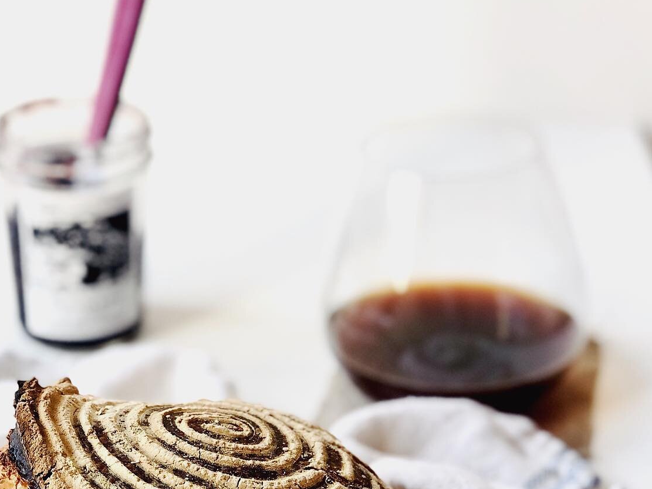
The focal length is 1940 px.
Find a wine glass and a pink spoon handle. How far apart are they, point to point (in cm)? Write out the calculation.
Wine glass: at (456, 267), depth: about 74.3 cm
Pink spoon handle: at (115, 56), depth: about 76.4 cm
Gap across the image: about 15.7 cm
Depth gap = 76.4 - 74.3 = 2.1 cm
Distance = sqrt(gap across the image^2 + depth gap^2) = sqrt(15.7^2 + 2.1^2) = 15.8 cm
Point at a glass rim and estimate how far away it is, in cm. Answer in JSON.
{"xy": [446, 142], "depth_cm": 78.5}
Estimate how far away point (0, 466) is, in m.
0.55
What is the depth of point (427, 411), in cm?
69.1
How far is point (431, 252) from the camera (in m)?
0.74
